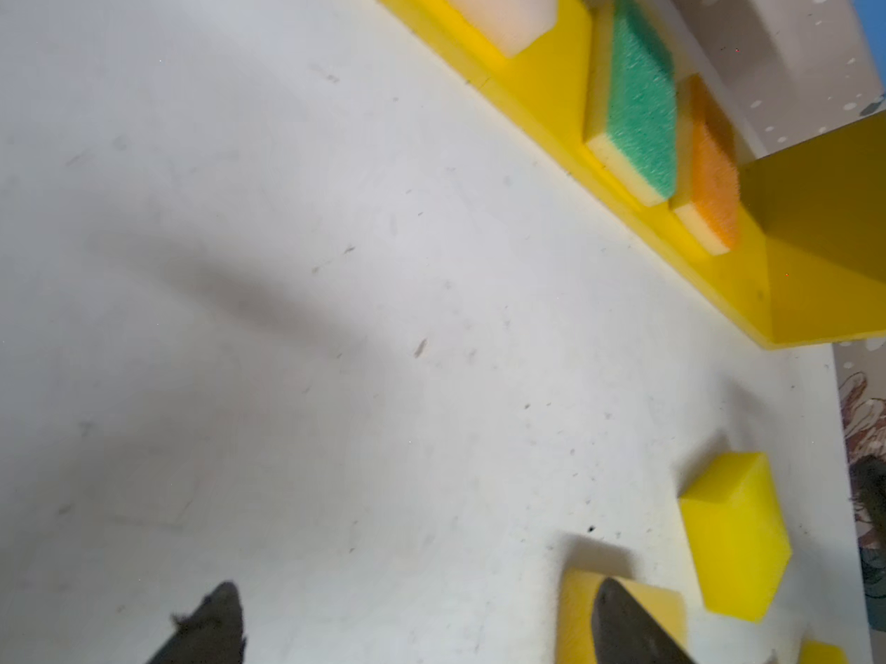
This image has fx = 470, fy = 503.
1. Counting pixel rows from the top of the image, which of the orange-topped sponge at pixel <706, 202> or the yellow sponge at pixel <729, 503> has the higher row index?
the yellow sponge
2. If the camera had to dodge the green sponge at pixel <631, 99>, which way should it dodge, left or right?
left
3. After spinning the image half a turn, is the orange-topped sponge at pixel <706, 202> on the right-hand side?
no
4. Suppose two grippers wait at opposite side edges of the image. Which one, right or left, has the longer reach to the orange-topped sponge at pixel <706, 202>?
left
